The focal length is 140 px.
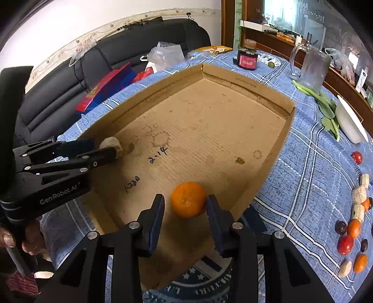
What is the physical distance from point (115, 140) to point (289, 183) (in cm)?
23.2

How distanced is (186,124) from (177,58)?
63.6cm

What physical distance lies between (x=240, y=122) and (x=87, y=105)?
2.068 ft

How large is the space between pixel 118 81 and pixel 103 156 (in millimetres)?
610

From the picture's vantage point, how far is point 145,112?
0.225 metres

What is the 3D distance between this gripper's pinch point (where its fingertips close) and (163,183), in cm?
3.7

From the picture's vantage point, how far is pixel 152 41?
759 mm

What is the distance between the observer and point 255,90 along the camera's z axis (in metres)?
0.212

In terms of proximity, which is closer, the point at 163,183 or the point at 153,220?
the point at 153,220

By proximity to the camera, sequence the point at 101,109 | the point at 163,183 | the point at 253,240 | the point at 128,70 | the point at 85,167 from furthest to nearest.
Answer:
the point at 128,70 → the point at 101,109 → the point at 163,183 → the point at 85,167 → the point at 253,240

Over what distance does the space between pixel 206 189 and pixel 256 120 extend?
14.0 centimetres

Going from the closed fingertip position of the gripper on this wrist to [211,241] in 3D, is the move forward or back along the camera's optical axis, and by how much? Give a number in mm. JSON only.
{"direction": "back", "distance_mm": 25}

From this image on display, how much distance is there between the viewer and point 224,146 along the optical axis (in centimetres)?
17.7

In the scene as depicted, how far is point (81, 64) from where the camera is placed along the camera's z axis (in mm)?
605

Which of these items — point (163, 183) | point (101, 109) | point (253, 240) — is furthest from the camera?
point (101, 109)

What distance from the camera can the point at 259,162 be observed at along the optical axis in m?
0.162

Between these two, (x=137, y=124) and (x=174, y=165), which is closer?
(x=174, y=165)

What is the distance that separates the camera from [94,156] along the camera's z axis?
0.129 m

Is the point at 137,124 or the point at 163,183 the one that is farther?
the point at 137,124

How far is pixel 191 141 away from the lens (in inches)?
7.23

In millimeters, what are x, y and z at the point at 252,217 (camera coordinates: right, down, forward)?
(72, 60, 130)

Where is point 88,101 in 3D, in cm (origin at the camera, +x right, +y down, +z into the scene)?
(-45.0, -27.9, 52.1)

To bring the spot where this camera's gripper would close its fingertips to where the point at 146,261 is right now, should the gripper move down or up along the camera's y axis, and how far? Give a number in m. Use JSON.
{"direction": "down", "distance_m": 0.063}

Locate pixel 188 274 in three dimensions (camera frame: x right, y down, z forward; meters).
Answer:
(0.004, 0.110, 0.106)

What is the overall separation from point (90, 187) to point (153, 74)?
0.297 meters

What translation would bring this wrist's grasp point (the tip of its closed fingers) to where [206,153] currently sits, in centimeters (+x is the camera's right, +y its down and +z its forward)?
(2.6, -4.5, 4.3)

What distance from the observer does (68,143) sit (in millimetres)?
135
